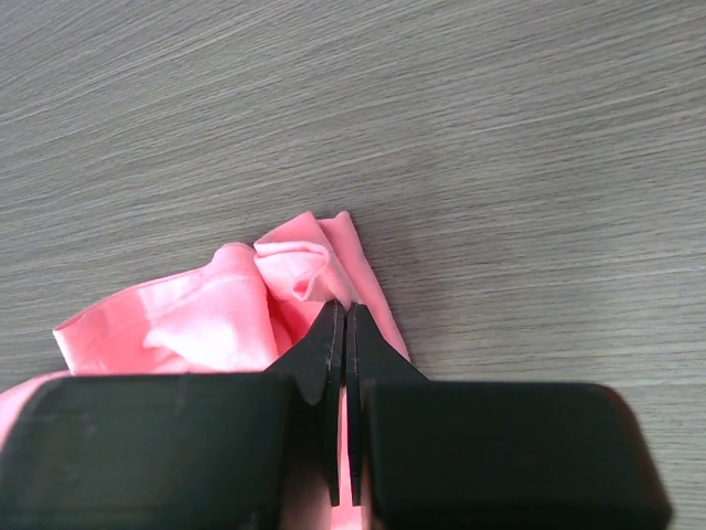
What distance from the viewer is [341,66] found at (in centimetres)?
22.4

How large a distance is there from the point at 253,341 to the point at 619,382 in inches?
6.23

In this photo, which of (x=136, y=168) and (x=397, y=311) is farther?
(x=136, y=168)

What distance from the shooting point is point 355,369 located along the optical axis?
9.0 cm

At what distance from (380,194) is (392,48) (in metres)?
0.073

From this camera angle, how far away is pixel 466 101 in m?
0.201

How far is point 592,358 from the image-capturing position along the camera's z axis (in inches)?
7.23

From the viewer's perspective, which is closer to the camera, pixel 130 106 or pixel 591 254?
pixel 591 254

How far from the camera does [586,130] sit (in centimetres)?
18.3

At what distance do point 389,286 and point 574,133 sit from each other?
0.352 feet

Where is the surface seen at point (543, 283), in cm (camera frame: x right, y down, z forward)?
(8.3, 0.8, 19.0)

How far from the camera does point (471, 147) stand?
7.91 inches

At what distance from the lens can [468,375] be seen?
0.665 ft

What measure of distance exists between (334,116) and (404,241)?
0.248 ft

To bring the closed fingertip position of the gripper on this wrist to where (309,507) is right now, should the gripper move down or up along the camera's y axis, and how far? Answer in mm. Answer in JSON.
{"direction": "down", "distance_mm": 18}

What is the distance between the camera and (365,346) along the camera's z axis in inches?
4.09

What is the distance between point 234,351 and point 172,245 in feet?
0.347

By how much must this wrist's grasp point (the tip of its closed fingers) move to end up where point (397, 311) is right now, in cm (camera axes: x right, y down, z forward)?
(2.4, 0.6, 6.6)

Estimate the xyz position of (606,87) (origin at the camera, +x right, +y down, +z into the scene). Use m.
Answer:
(0.106, -0.074, 0.180)

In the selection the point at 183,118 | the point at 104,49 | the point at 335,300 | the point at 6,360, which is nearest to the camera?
the point at 335,300

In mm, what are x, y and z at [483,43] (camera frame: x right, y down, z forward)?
(60, -102, 198)

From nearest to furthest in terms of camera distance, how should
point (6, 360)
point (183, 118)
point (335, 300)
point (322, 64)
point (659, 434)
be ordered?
point (335, 300)
point (659, 434)
point (322, 64)
point (183, 118)
point (6, 360)

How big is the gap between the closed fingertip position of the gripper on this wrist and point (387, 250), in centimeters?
7.4

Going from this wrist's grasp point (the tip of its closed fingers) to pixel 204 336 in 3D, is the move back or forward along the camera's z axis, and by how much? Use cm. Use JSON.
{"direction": "forward", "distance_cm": 5.6}

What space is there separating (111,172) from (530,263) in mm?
264

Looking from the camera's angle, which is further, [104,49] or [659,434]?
[104,49]

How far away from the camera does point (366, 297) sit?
0.682 feet
